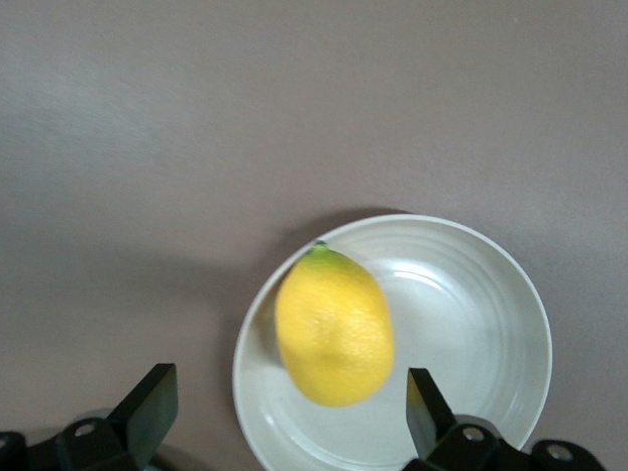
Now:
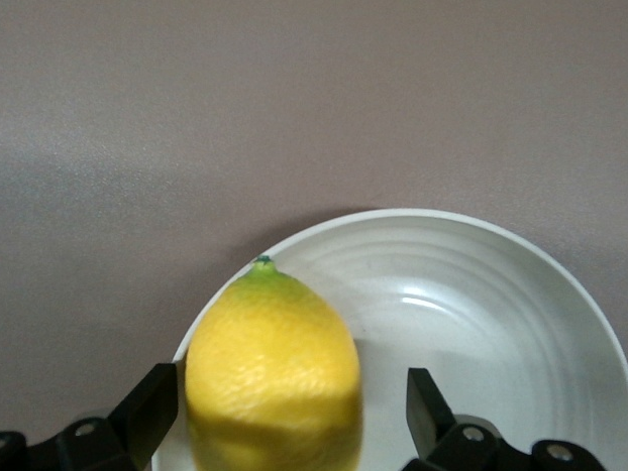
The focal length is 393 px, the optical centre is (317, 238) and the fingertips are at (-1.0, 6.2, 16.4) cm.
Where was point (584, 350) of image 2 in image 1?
[525, 320]
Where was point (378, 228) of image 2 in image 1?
[398, 225]
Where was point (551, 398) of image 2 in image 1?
[499, 352]
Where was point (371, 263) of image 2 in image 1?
[388, 248]
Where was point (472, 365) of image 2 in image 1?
[449, 324]
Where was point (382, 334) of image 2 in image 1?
[391, 297]
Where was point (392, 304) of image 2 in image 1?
[400, 277]
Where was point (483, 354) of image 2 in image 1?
[457, 317]
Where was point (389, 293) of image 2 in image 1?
[398, 270]
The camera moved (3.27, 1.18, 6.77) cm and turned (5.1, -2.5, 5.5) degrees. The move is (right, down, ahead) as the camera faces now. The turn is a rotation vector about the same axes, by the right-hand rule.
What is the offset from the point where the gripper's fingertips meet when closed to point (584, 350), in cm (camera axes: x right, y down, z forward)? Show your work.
Match in image 1: (525, 320)
Lens distortion: small
With the camera's turn undone = (525, 320) rotated by (-5.1, 2.5, -5.5) degrees = (561, 337)
Disparity in x = 561 − 584 = -23 px
Pixels from centre = 561 − 317 = 244 px
Depth = (focal length × move right − pixels from centre × move ahead) ÷ disparity = (393 × 3.27 − 244 × 6.77) ÷ (-23) = (1285.11 − 1651.88) ÷ (-23) = -366.77 ÷ (-23) = 15.9 cm
Right of the camera = (x − centre x) × depth ÷ focal length = (584 − 317) × 15.9 ÷ 393 = 10.8 cm
Down from the camera = (y − centre y) × depth ÷ focal length = (350 − 238) × 15.9 ÷ 393 = 4.5 cm
From the fingertips = (right, down, depth) − fingertips = (10.8, 4.5, 15.9) − (-1.0, 6.2, 16.4) = (11.8, -1.7, -0.5) cm
Would closing now pinch that exact spot? no
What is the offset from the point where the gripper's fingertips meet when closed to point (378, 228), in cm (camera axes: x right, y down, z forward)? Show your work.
Match in image 1: (398, 225)
Lens distortion: small
With the camera's turn undone = (398, 225) rotated by (-5.1, 2.5, -5.5) degrees = (416, 251)
Disparity in x = 416 − 378 = 38 px
Pixels from centre = 416 − 317 = 99 px
Depth = (focal length × move right − pixels from centre × move ahead) ÷ disparity = (393 × 3.27 − 99 × 6.77) ÷ 38 = (1285.11 − 670.23) ÷ 38 = 614.88 ÷ 38 = 16.2 cm
Right of the camera = (x − centre x) × depth ÷ focal length = (378 − 317) × 16.2 ÷ 393 = 2.5 cm
Down from the camera = (y − centre y) × depth ÷ focal length = (228 − 238) × 16.2 ÷ 393 = -0.4 cm
From the fingertips = (right, down, depth) − fingertips = (2.5, -0.4, 16.2) − (-1.0, 6.2, 16.4) = (3.5, -6.6, -0.2) cm
Would closing now pinch that exact spot? no
